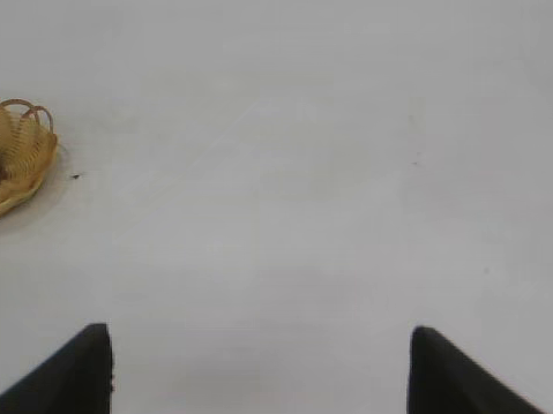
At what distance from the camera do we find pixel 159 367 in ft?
1.15

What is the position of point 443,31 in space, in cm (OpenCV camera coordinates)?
(15.5, -16.3, 56.0)

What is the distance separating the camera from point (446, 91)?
503 mm

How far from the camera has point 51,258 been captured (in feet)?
1.35

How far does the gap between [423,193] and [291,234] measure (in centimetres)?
10.1

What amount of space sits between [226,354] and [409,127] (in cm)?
23.8

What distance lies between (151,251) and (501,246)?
0.24 meters

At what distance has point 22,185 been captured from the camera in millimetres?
431

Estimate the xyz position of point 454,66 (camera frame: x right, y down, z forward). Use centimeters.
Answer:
(15.5, -12.3, 52.5)

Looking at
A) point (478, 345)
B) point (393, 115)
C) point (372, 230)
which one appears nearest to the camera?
point (478, 345)

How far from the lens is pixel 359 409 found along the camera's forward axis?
32.9 cm

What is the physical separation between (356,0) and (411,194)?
266mm

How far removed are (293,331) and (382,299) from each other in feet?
0.20

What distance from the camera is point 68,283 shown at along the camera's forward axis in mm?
396

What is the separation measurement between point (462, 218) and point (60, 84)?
14.66 inches

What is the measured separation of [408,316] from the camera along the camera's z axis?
366mm

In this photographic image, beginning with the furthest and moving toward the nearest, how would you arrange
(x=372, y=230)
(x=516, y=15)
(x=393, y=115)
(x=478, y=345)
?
(x=516, y=15) → (x=393, y=115) → (x=372, y=230) → (x=478, y=345)

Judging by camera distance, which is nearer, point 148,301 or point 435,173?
point 148,301

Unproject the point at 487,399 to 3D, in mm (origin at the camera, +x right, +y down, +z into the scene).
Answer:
(32, 30, 92)

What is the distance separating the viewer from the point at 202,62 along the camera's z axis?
55.4 centimetres

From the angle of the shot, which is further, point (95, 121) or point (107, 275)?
point (95, 121)

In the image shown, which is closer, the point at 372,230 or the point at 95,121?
the point at 372,230

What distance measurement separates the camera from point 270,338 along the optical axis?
36.1 cm
